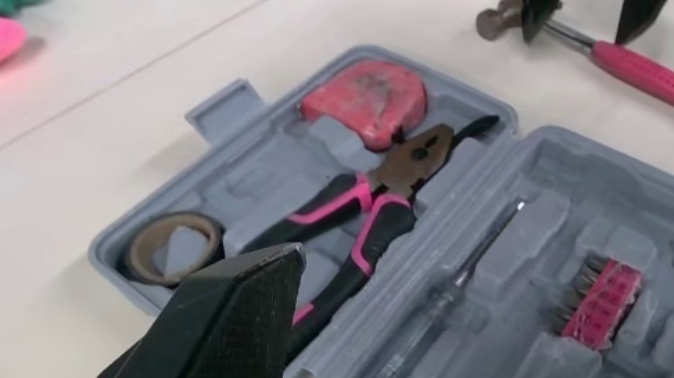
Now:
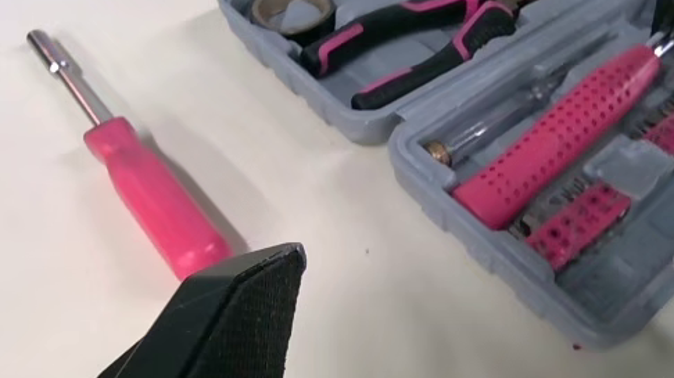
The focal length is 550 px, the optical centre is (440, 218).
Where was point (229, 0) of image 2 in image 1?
[102, 255]
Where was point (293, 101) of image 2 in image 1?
hidden
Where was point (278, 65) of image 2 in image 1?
hidden
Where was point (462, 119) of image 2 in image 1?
[375, 355]
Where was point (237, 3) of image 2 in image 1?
[112, 254]
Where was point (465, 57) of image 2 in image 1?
[367, 272]
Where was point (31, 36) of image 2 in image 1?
out of view
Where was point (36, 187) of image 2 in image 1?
out of view
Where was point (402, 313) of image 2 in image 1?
out of view
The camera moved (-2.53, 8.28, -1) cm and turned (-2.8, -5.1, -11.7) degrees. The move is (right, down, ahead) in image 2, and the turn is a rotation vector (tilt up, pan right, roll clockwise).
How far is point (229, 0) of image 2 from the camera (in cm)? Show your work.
Same point in image 1: (102, 255)
Lens distortion: small
Corrected for the turn = (102, 255) rotated by (2.8, 5.1, 11.7) degrees = (168, 166)
Disparity in y = 166 - 0 = 166 px
Pixels from centre = 166 - 218 = -52 px
Depth = (focal length × move down - pixels from centre × move ahead) / disparity = (550 × 8.28 - (-52) × (-1)) / 166 = (4554 - 52) / 166 = 4502 / 166 = 27.1 cm
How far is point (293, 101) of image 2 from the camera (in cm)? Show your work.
Same point in image 1: hidden, so can't triangulate
Estimated depth ≈ 25.4 cm
